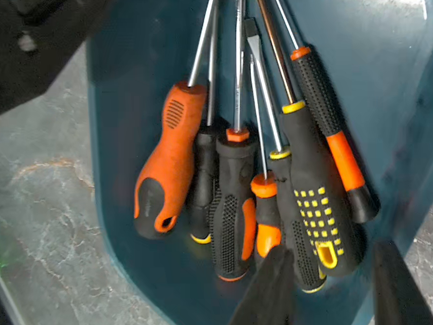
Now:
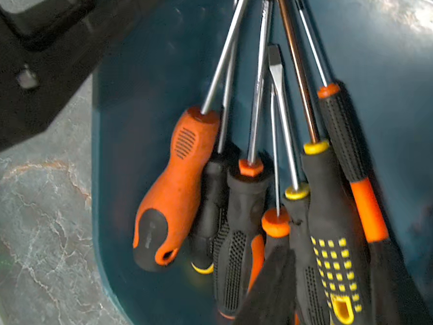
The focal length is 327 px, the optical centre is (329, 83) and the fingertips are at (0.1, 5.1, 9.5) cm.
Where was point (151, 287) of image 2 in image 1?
[155, 258]
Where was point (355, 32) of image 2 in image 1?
out of view
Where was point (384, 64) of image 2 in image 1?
[348, 25]
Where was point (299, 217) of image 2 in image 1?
[283, 174]
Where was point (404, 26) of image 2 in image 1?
out of view
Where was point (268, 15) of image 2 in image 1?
out of view
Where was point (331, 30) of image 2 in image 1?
[300, 0]
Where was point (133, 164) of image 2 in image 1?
[131, 140]
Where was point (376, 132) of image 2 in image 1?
[347, 90]
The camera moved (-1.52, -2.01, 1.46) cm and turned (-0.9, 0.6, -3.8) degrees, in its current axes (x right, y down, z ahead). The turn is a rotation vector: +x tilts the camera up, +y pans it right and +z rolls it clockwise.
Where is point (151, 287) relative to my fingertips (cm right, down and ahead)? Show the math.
Match in image 1: (155, 258)
Lens distortion: small
With the camera's turn undone = (155, 258) rotated by (0.9, -0.6, 3.8) degrees = (141, 240)
Shift in y = 240 - 287 = -47 px
Pixels from centre = 240 - 83 = 157 px
Depth = (focal length · move down - pixels from centre · move ahead) / shift = (327 · (-2.01) - 157 · 1.46) / (-47) = (-657.27 - 229.22) / (-47) = -886.49 / (-47) = 18.9 cm
Right of the camera ≈ -10.3 cm
Down from the camera ≈ 11.0 cm
From the fingertips = (right, down, depth) - fingertips = (-10.3, 11.0, 18.9) - (0.1, 5.1, 9.5) = (-10.4, 5.9, 9.4) cm
Between the fingers? no
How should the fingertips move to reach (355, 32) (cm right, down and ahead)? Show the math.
Match in image 1: out of view, so can't triangulate
Depth by eye ≈ 15.7 cm
Right of the camera ≈ 1.3 cm
Down from the camera ≈ -2.3 cm
From the fingertips = (right, down, depth) - fingertips = (1.3, -2.3, 15.7) - (0.1, 5.1, 9.5) = (1.2, -7.4, 6.2) cm
Between the fingers? no
